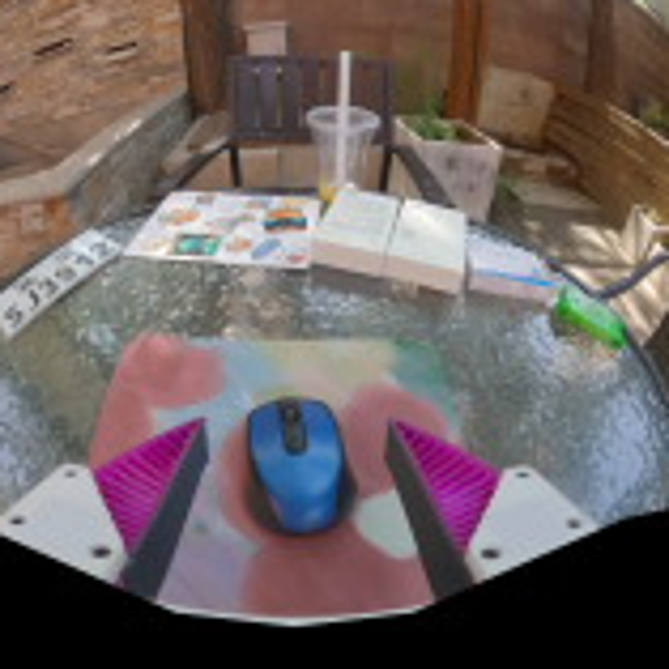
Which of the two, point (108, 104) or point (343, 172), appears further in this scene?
point (108, 104)

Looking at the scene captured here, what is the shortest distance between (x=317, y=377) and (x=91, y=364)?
0.616 feet

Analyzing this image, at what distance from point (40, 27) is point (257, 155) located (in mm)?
2588

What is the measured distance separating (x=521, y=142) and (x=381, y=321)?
3.522 m

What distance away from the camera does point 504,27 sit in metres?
2.174

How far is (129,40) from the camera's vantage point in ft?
6.154

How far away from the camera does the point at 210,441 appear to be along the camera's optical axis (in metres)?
0.234

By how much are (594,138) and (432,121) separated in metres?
1.894

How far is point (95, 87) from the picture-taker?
2.100m

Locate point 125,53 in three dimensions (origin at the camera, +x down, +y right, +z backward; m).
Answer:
(-2.194, -1.614, -1.953)

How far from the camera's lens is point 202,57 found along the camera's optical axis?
2.045 meters

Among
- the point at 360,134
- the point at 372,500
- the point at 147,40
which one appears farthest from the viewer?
the point at 147,40

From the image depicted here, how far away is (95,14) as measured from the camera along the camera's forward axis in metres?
1.596

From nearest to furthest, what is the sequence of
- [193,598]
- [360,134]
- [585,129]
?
[193,598] → [360,134] → [585,129]

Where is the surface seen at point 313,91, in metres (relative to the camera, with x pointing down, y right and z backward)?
(-0.662, -0.044, -0.868)

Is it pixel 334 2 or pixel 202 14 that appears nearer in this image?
pixel 202 14

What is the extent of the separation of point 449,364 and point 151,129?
7.397ft

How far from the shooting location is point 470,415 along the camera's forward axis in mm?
262

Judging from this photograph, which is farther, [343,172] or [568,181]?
[568,181]

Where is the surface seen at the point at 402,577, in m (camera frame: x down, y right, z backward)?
(0.144, 0.044, -0.181)

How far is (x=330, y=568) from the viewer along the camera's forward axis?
184 millimetres

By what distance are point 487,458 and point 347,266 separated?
0.218 meters

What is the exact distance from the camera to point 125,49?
6.315 ft
